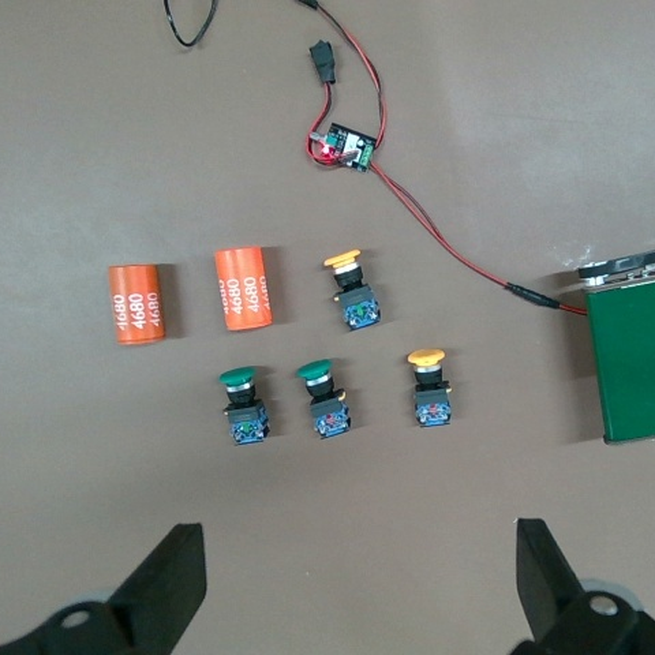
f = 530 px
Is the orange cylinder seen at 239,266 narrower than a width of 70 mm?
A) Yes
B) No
A)

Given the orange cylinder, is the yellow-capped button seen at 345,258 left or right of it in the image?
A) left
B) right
B)

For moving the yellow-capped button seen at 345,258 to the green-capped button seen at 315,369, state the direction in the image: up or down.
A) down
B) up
A)

